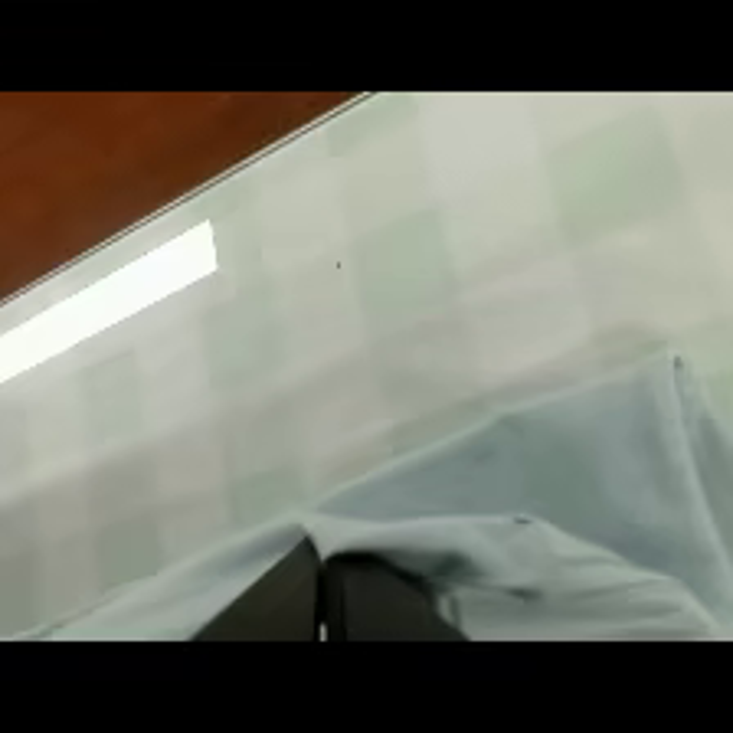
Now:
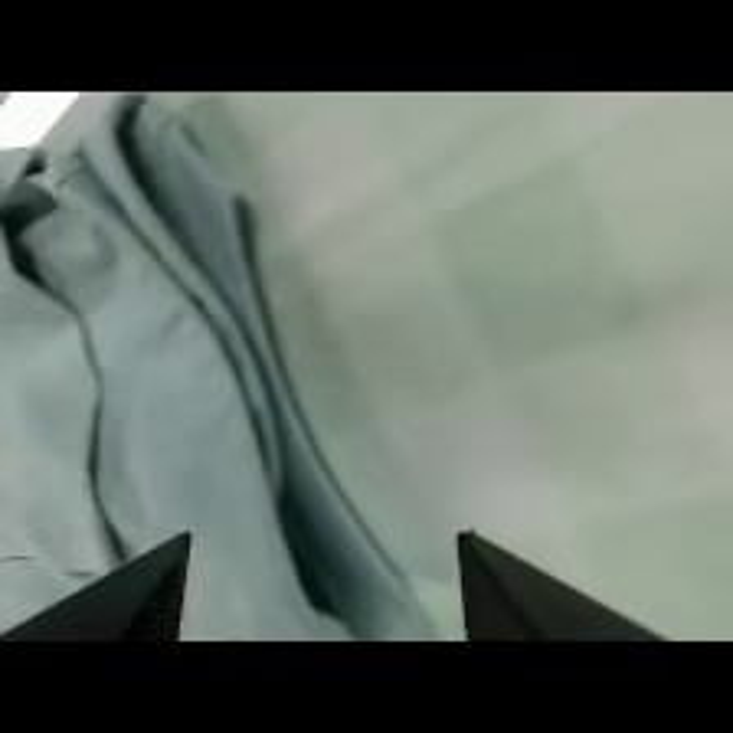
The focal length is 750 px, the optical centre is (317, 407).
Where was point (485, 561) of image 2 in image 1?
on the gripper
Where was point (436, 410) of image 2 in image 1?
out of view
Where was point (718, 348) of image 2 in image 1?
out of view
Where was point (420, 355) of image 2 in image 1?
out of view
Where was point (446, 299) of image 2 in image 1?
out of view
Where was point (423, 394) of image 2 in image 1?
out of view
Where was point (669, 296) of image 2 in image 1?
out of view
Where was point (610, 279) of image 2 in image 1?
out of view
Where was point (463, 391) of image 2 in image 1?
out of view
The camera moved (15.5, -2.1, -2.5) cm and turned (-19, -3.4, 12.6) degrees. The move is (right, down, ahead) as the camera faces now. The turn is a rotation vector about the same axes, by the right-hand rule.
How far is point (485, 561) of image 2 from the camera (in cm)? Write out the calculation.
Same point in image 1: it moves with the camera, so can't triangulate
Estimated depth ≈ 17.4 cm
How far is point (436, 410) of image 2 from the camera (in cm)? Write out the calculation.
Same point in image 1: out of view, so can't triangulate
Estimated depth ≈ 20.0 cm
